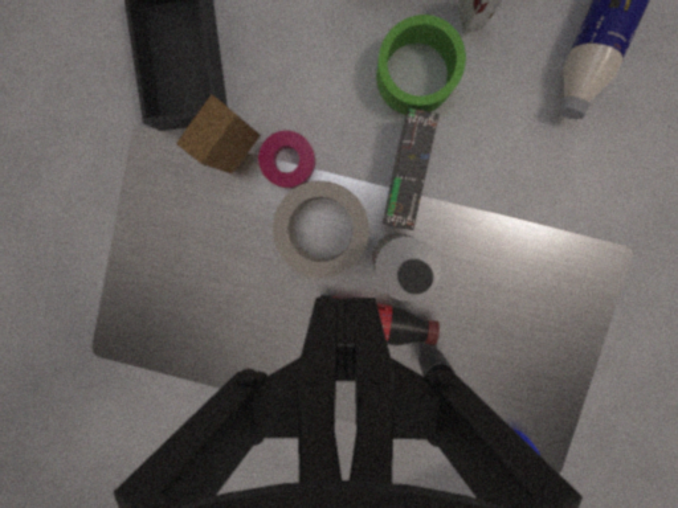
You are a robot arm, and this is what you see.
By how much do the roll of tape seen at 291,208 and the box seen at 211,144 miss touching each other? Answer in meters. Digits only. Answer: 0.078
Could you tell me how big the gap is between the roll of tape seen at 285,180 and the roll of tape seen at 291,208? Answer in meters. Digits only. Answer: 0.006
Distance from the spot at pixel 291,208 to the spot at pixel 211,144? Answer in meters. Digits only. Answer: 0.110
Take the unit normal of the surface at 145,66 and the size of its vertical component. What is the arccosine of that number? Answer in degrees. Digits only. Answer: 89
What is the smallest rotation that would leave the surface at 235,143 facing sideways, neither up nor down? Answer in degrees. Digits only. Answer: 0
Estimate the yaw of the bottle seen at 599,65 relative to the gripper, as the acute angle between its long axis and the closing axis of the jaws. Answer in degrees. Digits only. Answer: 68
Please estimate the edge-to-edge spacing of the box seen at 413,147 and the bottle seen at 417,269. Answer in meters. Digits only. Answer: 0.006
